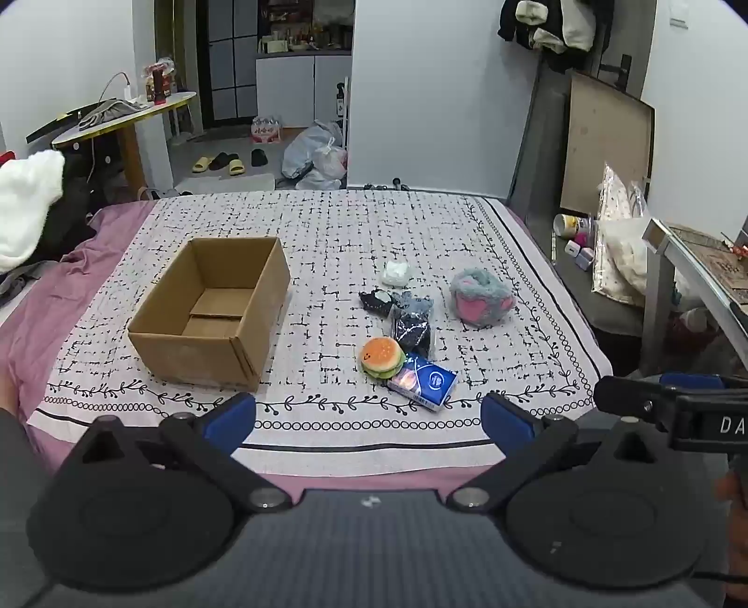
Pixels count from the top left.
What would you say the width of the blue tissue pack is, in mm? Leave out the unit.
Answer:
67
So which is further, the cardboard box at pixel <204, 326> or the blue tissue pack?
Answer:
cardboard box
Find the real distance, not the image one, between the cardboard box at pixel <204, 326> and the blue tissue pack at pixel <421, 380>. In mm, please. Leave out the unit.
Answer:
322
